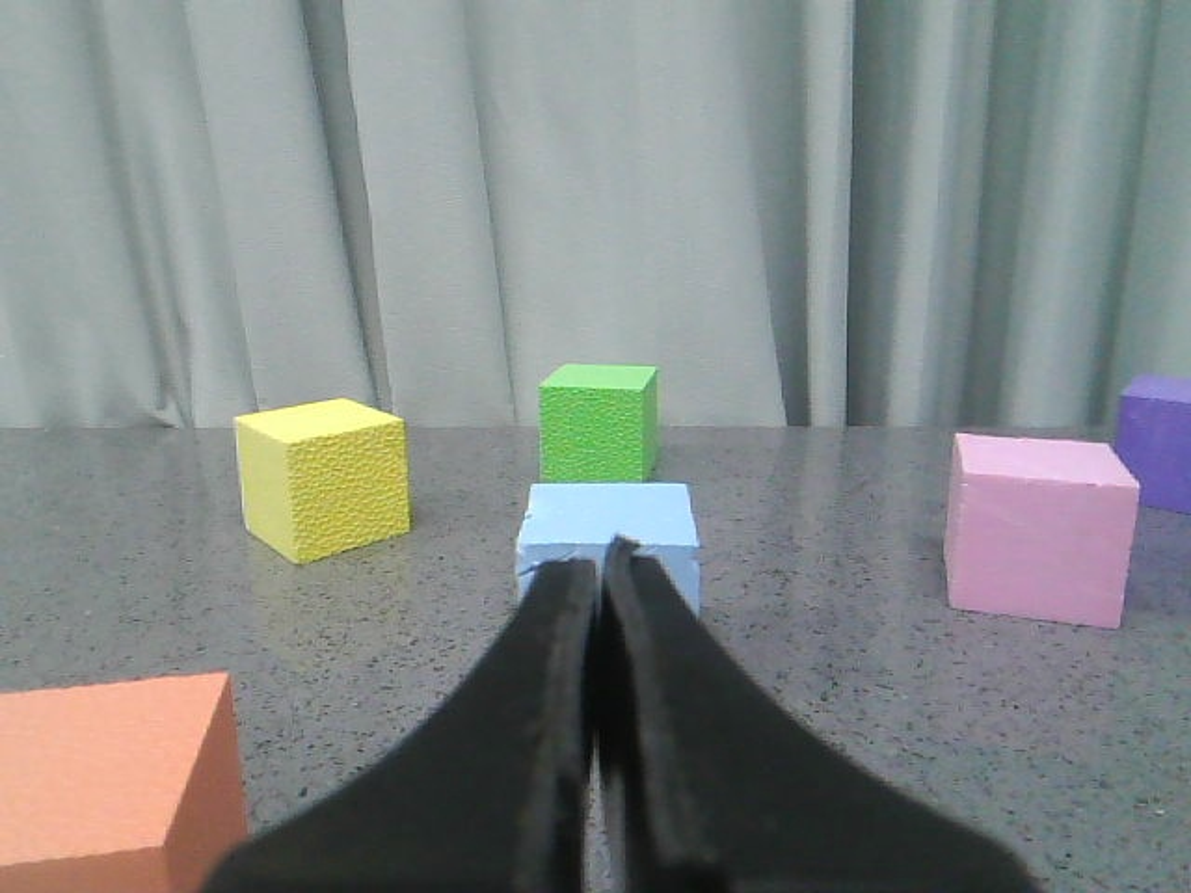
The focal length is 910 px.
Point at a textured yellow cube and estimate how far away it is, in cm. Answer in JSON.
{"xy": [324, 466], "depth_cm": 42.5}
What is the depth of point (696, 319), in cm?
64.1
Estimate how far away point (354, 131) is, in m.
0.626
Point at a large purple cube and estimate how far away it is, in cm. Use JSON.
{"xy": [1150, 445], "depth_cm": 48.4}
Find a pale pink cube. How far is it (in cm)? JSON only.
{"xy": [1039, 510], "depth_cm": 35.8}
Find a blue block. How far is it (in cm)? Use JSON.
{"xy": [572, 519], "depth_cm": 31.6}
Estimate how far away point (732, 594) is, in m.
0.393
